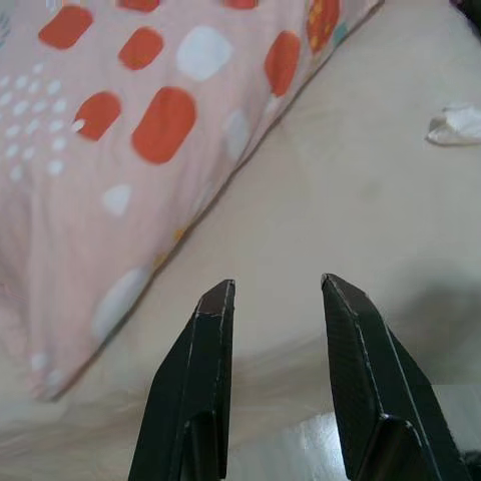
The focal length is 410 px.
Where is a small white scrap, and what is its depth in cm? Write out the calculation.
Position in the image: (461, 124)
Endpoints: (479, 110), (479, 143)
Size in the image = 143 − 110 = 33 px
True size ≈ 3.4 cm
Distance from the camera = focal length × true size ÷ size in the image = 410 × 3.4 ÷ 33 = 42.2 cm
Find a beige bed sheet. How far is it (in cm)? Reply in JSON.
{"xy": [343, 192], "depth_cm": 41.6}
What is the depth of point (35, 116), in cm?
35.7
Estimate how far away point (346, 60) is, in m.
0.49
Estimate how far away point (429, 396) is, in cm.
7.1
